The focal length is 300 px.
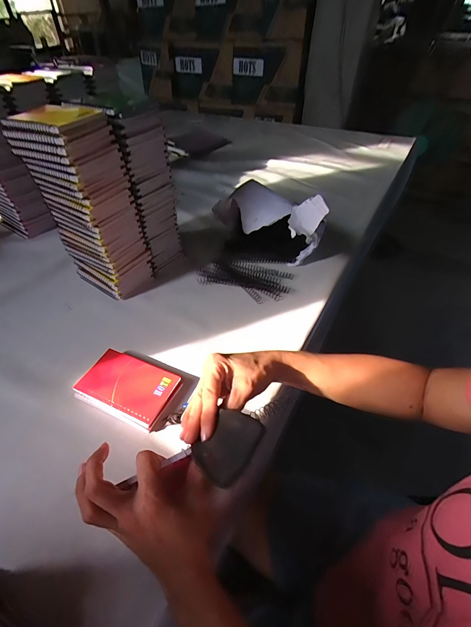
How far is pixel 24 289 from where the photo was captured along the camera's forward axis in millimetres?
570

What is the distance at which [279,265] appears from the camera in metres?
0.63

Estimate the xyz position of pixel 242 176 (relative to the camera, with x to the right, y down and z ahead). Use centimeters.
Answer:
(1.8, -42.0, 95.2)

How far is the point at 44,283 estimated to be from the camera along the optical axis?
22.64 inches

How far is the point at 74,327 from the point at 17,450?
21.2cm

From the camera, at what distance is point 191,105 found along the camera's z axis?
1884mm

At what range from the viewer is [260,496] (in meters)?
0.45

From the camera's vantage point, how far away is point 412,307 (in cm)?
151.0

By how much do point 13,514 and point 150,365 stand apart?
22.9cm

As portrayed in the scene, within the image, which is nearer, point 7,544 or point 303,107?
point 7,544

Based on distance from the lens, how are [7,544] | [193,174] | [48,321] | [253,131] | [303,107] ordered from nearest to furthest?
[7,544]
[48,321]
[193,174]
[253,131]
[303,107]

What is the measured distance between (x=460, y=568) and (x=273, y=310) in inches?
15.49

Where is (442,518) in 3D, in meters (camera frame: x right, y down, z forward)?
(0.169, 0.170, 0.244)

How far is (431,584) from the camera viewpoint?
0.23 meters

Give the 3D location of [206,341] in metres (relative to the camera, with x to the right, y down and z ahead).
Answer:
(-0.050, 0.048, 0.496)

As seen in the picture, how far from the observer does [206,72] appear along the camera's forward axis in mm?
1872

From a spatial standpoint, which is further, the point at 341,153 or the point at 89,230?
the point at 341,153

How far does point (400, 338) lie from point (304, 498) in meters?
1.23

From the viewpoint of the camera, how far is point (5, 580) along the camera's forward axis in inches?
10.27

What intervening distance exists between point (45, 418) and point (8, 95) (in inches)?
25.77

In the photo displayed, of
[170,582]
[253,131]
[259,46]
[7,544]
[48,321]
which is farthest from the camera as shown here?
[259,46]

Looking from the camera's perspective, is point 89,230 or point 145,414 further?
point 89,230

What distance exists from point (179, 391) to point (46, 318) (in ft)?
0.97
